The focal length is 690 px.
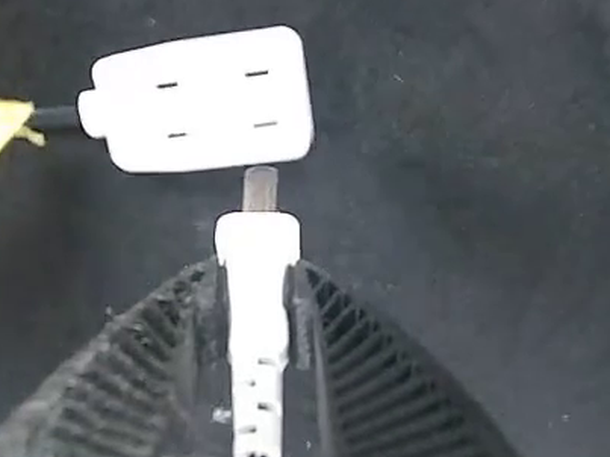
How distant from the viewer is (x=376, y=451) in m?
0.087

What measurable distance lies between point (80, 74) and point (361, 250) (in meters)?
0.089

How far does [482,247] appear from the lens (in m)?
0.194

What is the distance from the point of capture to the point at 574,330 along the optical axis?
0.671 feet

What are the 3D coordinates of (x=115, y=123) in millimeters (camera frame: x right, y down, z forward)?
(-45, -25, 160)

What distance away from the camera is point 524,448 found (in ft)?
0.720

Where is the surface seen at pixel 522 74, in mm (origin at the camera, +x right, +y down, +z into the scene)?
(56, -40, 177)

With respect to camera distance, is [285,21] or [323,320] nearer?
[323,320]

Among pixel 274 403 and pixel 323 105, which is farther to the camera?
pixel 323 105

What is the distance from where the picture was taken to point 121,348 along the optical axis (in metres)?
0.102

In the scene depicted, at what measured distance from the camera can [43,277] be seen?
0.641ft

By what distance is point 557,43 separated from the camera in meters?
0.175

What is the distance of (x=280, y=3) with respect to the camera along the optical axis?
0.169 metres

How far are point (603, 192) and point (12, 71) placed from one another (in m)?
0.160

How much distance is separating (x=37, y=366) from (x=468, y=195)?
0.443 ft

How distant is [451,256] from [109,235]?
0.315 feet

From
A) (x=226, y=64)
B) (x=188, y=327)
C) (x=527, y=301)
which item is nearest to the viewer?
(x=188, y=327)

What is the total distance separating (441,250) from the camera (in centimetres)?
19.4

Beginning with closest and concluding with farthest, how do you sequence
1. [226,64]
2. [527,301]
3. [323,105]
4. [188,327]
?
[188,327] → [226,64] → [323,105] → [527,301]

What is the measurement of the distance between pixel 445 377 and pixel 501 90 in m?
0.103

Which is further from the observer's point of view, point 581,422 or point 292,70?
point 581,422

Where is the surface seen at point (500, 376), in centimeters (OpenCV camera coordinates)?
(5.8, 4.4, 21.0)
